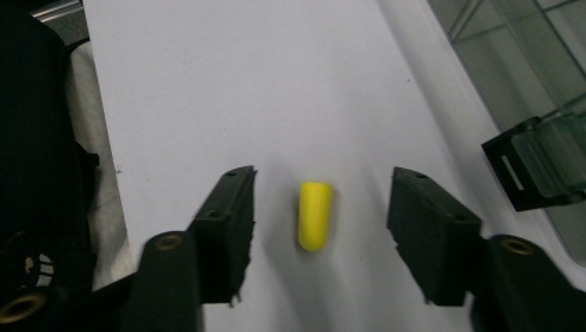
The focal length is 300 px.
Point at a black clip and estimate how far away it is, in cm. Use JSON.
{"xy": [535, 169], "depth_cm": 9.0}
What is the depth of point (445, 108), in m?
0.122
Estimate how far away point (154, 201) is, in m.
0.126
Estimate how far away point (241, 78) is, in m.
0.135
